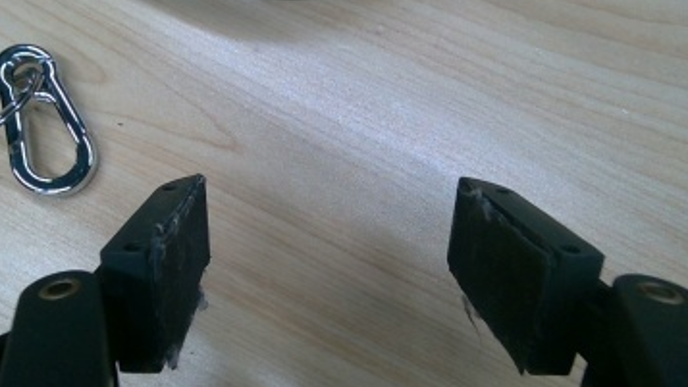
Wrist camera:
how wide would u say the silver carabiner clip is I'd estimate 21mm.
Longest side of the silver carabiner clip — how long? 47mm or so.
